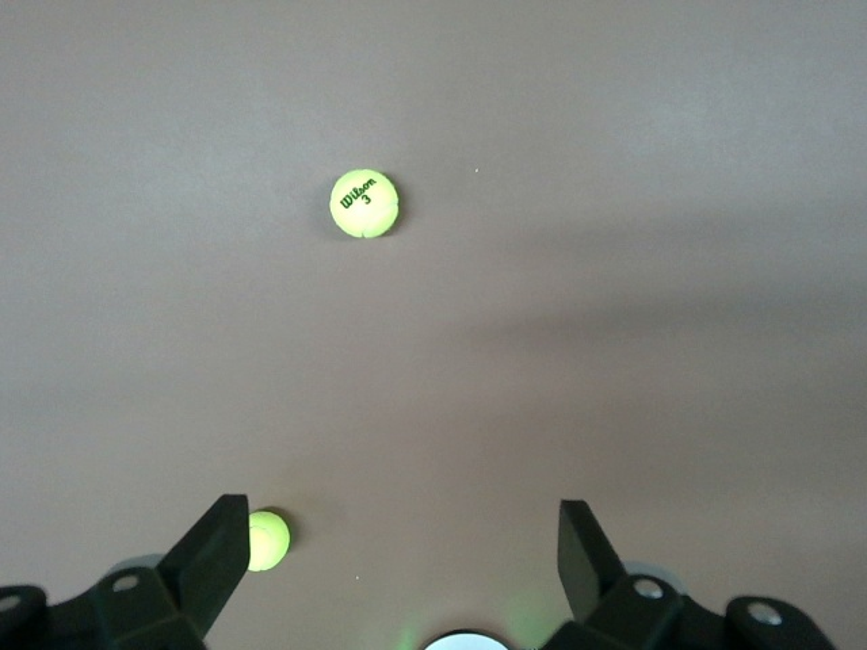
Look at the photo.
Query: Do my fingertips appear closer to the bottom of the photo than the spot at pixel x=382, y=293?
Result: Yes.
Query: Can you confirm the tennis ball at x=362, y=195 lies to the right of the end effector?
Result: No.
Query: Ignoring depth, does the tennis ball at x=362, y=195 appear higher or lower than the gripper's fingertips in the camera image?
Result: Higher.
